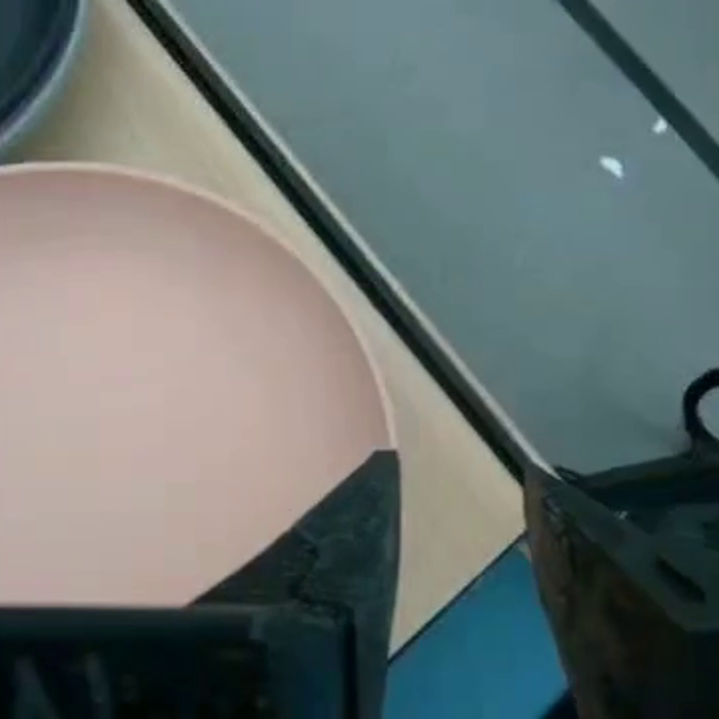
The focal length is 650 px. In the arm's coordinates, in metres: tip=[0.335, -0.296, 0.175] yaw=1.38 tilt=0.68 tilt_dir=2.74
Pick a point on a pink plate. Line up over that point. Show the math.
Pink plate: pixel (64, 390)
Going straight down, the gripper lands at: (356, 522)
Offset right in the picture ≈ -0.105 m
Offset up in the picture ≈ 0.044 m
Picture right, in the arm's axes = (cos(yaw), sin(yaw)) = (cos(1.38), sin(1.38)) = (0.190, 0.982)
Picture up, in the arm's axes = (-sin(yaw), cos(yaw)) = (-0.982, 0.190)
Move = offset right × picture right + offset up × picture up = -0.105 × (0.190, 0.982) + 0.044 × (-0.982, 0.190) = (-0.063, -0.095) m
Target = tip + move = (0.335, -0.296) + (-0.063, -0.095) = (0.272, -0.391) m
Length of the move = √((-0.063)² + (-0.095)²) = 0.114 m
Lined up before moving (within 0.02 m)? 0.114 ≥ 0.02, so no
